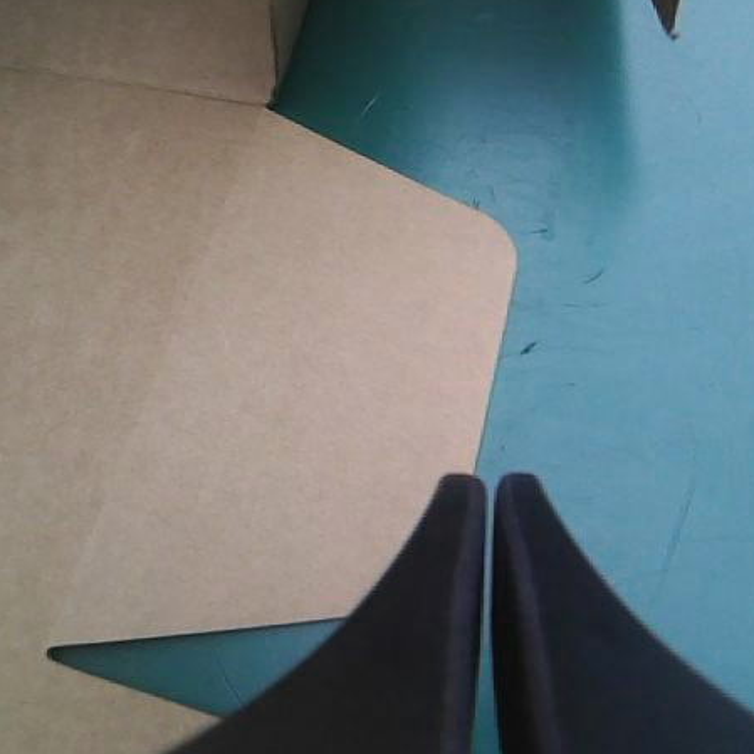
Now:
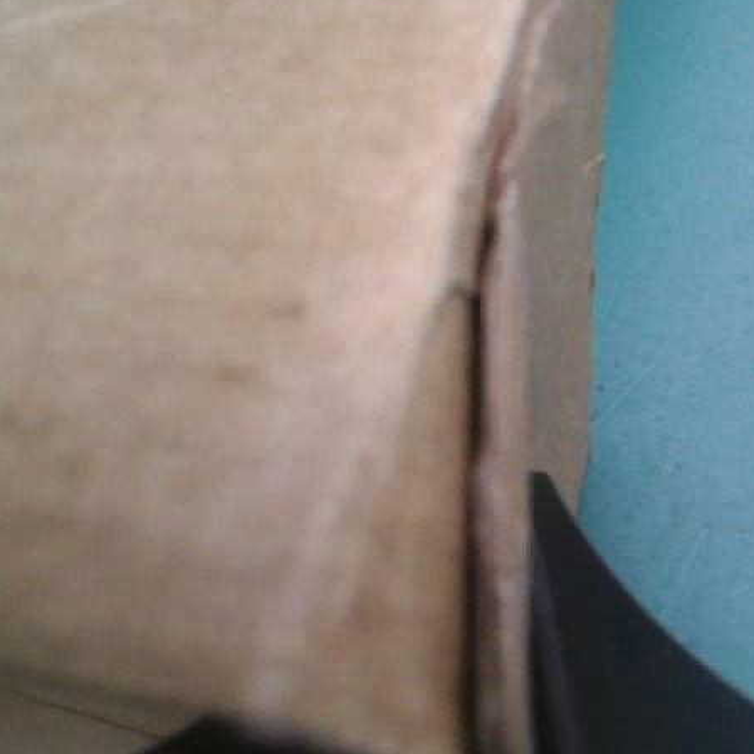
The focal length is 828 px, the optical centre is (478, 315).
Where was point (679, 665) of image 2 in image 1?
on the gripper
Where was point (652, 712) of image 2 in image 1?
on the gripper
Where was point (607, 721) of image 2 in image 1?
on the gripper
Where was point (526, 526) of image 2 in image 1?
on the gripper
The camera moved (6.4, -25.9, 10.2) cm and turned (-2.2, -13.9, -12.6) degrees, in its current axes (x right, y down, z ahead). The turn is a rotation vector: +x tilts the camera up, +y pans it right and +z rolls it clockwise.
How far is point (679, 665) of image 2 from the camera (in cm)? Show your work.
In image 1: it moves with the camera, so can't triangulate
Depth: about 7.4 cm
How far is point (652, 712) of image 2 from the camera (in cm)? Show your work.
In image 1: it moves with the camera, so can't triangulate
Depth: about 6.5 cm
